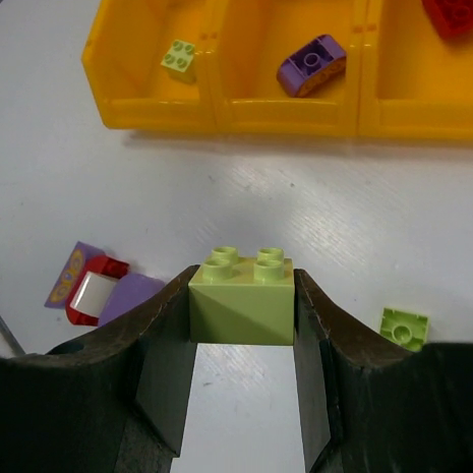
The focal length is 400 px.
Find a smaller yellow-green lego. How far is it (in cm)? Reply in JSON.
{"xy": [404, 327], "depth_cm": 27.5}
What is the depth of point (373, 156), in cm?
33.4
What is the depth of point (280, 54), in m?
0.383
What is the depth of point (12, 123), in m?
0.463
